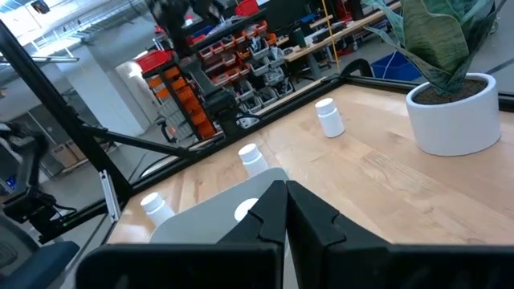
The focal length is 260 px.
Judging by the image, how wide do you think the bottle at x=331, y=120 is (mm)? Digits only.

38

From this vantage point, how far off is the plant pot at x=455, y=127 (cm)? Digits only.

30.9

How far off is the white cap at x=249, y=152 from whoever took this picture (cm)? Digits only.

46.7

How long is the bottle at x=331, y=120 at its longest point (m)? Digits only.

0.076

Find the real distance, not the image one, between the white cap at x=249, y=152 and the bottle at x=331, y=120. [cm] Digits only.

17.5

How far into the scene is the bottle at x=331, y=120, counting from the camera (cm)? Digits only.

50.7

